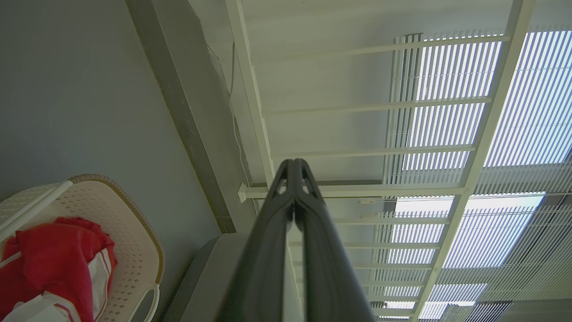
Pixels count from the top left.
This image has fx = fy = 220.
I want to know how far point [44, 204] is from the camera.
approximately 0.215 metres
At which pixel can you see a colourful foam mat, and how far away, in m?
no colourful foam mat in this image
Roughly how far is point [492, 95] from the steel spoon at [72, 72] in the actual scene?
steel spoon not visible
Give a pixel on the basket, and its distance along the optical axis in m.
[130, 232], 0.428 metres
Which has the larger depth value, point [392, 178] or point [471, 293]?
point [471, 293]
